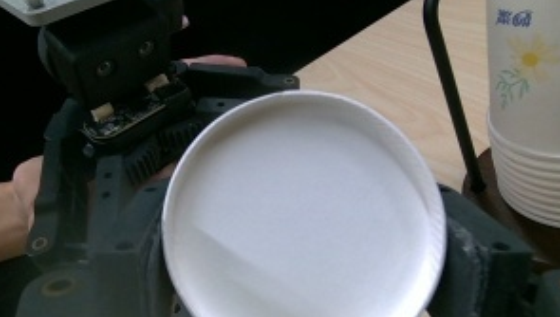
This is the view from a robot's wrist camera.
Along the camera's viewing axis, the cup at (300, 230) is 0.09 m out.
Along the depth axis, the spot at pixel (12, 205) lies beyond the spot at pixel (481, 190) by 0.06 m.
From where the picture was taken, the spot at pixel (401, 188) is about 0.09 m away.
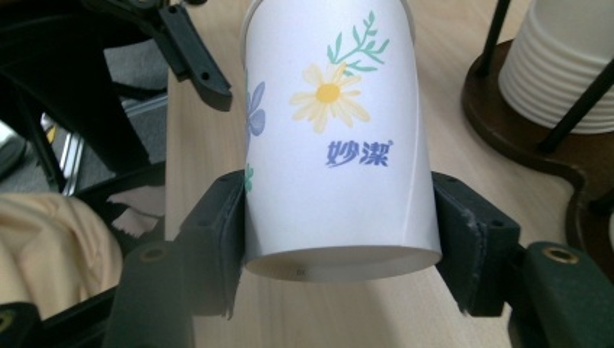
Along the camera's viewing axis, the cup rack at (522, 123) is 0.18 m out.
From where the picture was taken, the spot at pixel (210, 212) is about 0.07 m away.
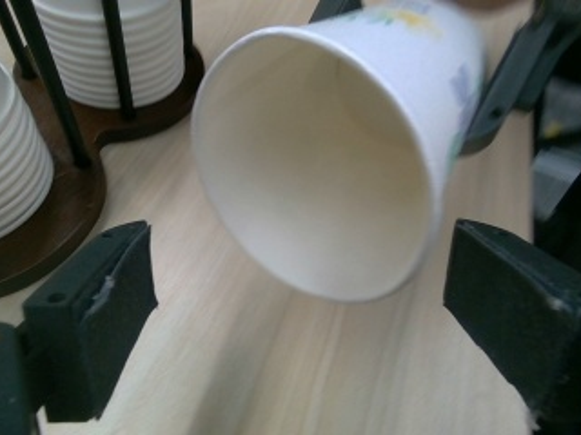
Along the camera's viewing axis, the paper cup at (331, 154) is 0.14 m out.
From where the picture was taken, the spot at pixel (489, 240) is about 0.08 m away.
